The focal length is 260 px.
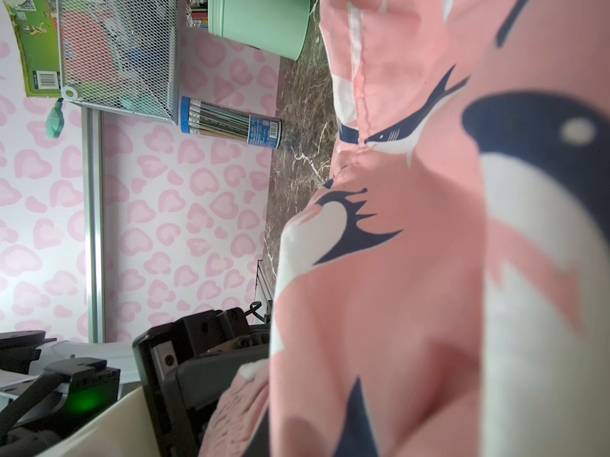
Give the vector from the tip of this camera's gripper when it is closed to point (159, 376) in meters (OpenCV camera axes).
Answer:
(-0.079, 0.017, 0.037)

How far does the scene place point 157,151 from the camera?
2.191ft

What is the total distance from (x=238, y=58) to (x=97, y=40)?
283mm

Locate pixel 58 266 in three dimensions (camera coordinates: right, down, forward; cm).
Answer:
(-58.9, 8.4, 65.9)

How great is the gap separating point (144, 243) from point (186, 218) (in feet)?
0.39

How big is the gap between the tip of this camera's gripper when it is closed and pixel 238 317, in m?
0.10

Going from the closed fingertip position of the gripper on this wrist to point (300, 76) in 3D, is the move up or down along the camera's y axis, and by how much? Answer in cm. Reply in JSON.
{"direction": "up", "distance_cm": 30.7}

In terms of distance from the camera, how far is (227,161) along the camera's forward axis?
0.72 meters

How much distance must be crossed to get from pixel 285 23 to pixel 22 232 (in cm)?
71.5

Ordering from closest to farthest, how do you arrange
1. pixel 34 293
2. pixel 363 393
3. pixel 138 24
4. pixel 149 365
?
pixel 363 393 → pixel 149 365 → pixel 138 24 → pixel 34 293

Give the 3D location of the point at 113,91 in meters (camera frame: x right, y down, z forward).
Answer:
(-0.376, -0.253, 0.535)

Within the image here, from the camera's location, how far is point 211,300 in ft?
2.60

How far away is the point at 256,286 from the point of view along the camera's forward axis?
0.82 m

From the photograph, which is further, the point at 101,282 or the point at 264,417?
the point at 101,282

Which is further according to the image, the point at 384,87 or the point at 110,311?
the point at 110,311

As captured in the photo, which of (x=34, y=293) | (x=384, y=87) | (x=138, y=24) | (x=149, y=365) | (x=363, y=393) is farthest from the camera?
(x=34, y=293)

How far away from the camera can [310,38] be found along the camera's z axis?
42.6 centimetres

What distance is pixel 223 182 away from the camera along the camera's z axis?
28.61 inches

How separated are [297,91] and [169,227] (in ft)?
1.58

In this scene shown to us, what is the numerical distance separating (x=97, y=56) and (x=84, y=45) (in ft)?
0.07

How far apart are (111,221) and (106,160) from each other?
5.47 inches

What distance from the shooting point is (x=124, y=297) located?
0.72 metres

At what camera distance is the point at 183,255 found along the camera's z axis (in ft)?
2.43

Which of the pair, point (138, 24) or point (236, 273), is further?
point (236, 273)

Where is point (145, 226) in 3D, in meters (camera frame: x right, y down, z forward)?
(-0.411, -0.004, 0.697)

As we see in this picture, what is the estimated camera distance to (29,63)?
0.49 m

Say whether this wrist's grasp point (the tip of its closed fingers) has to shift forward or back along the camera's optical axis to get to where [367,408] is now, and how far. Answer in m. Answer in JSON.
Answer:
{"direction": "back", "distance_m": 0.045}
